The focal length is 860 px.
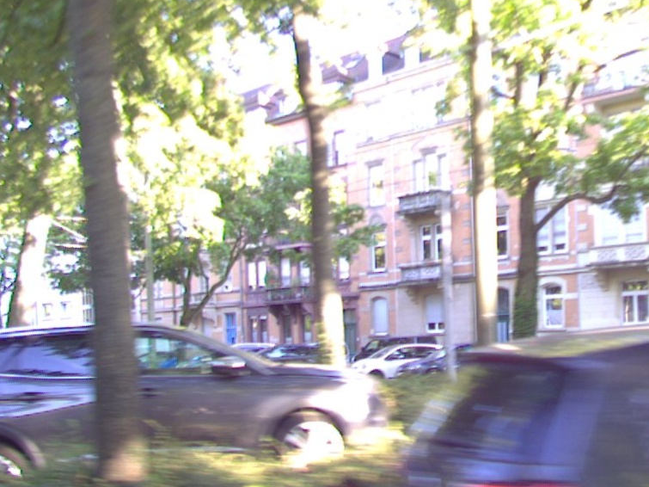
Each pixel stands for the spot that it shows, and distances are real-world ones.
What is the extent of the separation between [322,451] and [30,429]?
8.01 ft

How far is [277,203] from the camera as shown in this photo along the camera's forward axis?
138 ft

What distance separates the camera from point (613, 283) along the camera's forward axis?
126 feet

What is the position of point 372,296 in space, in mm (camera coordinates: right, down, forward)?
(2870, 3012, 50667)

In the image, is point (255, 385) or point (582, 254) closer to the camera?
point (255, 385)

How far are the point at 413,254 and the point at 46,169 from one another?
3776cm

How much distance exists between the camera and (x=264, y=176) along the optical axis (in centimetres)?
3799

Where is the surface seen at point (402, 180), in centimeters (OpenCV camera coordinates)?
(447, -347, 4912)

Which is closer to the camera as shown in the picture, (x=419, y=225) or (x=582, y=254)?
(x=582, y=254)

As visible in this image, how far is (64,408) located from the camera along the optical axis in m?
7.61

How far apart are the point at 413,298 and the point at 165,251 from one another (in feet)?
49.4

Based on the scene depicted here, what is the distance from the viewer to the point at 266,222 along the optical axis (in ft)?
135

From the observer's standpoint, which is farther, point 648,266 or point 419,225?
point 419,225

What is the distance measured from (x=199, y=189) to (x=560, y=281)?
17708 mm

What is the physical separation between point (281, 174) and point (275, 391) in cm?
3272

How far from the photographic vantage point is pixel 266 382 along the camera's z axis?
7988 mm

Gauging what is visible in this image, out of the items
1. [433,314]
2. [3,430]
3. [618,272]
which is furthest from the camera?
[433,314]

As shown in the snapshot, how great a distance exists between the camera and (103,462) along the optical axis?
645 cm

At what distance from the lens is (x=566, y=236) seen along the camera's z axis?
1603 inches

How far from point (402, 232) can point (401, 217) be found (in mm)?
1449

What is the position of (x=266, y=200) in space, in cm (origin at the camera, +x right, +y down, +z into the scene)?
(-253, -186, 4141)

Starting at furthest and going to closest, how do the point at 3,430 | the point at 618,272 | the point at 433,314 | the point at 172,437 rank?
1. the point at 433,314
2. the point at 618,272
3. the point at 3,430
4. the point at 172,437

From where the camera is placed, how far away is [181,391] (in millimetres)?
7715
